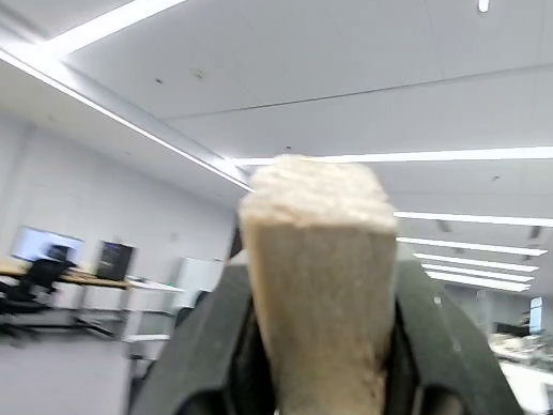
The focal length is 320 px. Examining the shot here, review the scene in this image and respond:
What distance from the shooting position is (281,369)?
2.47 inches

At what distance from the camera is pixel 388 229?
0.054m

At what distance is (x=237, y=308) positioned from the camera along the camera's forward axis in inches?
2.35

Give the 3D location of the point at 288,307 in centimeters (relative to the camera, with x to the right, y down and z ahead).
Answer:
(0.2, 1.9, 5.9)

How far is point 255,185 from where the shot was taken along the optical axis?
63 mm

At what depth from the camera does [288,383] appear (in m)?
0.064

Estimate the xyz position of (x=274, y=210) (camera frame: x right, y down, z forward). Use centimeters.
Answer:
(0.0, 0.1, 5.6)

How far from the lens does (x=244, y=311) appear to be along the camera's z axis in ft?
0.194

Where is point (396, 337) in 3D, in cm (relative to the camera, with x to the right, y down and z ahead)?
(2.1, 2.3, 5.5)

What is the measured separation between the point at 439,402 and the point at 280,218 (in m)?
0.039

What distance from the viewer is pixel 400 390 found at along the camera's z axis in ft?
0.176

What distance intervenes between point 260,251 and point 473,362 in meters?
0.040

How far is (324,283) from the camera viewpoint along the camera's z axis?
0.057 m

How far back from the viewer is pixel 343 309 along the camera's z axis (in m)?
0.058

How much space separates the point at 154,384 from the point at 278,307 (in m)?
0.024

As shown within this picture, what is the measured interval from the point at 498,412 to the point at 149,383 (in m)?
0.054

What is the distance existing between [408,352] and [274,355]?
2.5cm

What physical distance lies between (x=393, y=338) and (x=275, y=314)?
2.2 centimetres
